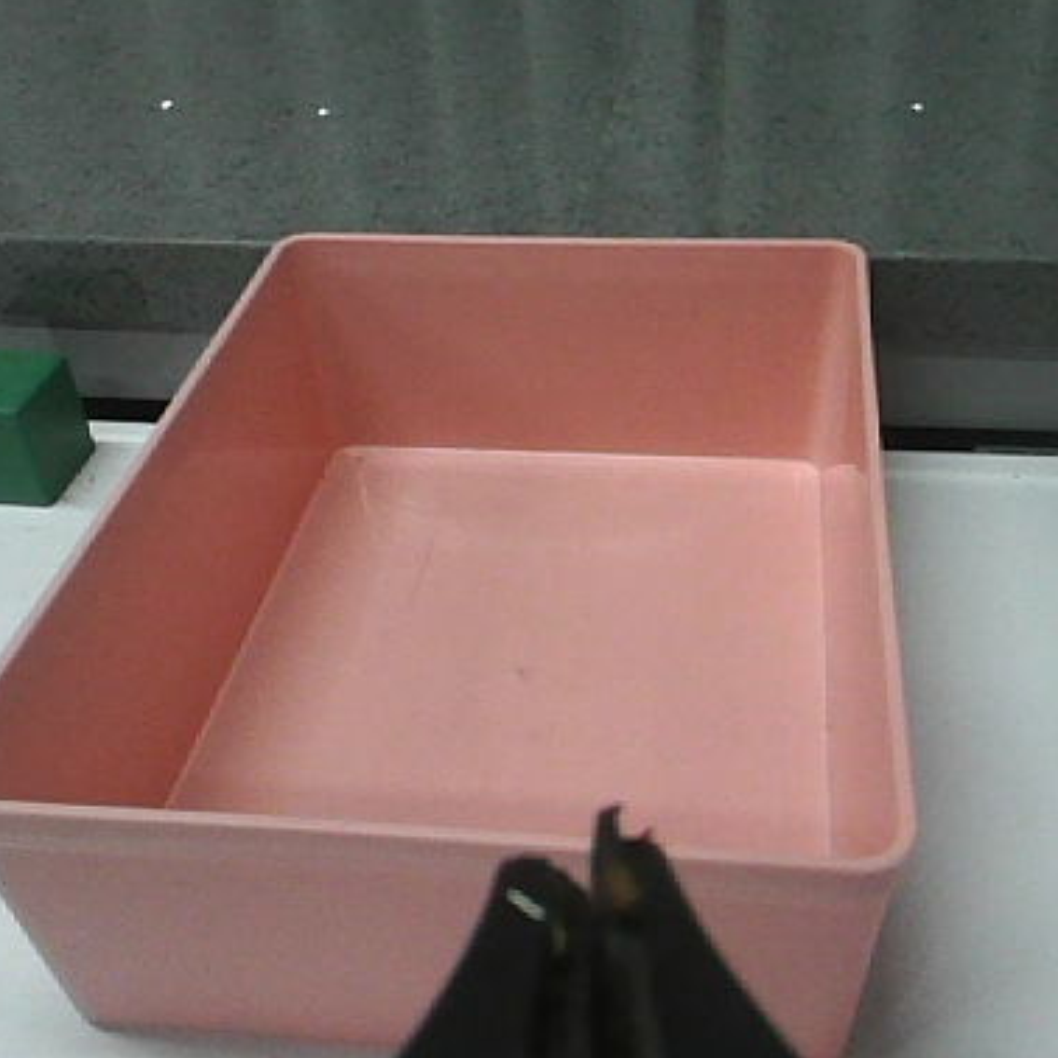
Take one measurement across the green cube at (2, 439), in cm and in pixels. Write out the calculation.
Physical size ≈ 6.7 cm
Edge pixels: (2, 351), (2, 502)
Apparent size = 502 − 351 = 151 px
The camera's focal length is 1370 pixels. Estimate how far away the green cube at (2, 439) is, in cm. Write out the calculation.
Depth = focal length × physical size / apparent size = 1370 × 6.7 / 151 = 60.8 cm
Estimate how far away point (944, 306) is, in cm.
56.7
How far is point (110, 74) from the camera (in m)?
0.76
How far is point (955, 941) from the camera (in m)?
0.41
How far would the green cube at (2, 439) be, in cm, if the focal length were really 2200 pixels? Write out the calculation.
Depth = focal length × physical size / apparent size = 2200 × 6.7 / 151 = 97.6 cm
